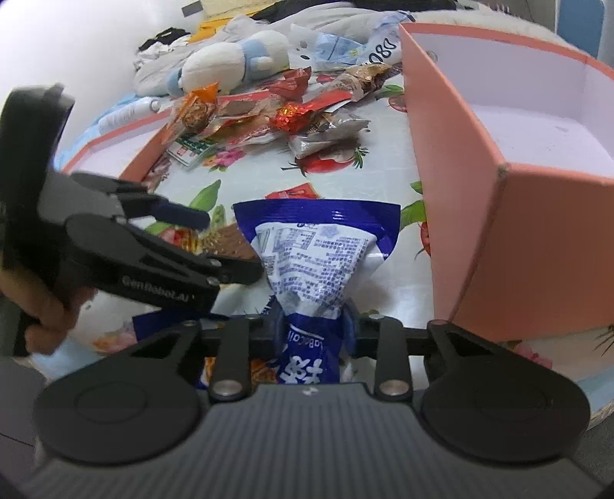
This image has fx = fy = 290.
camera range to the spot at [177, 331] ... 80 mm
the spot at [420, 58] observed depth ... 151 mm
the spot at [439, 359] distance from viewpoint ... 69 mm
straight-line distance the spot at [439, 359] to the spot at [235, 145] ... 332 mm
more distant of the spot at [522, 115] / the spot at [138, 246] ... the spot at [522, 115]
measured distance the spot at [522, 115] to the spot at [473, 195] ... 352 mm
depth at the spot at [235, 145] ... 334 mm
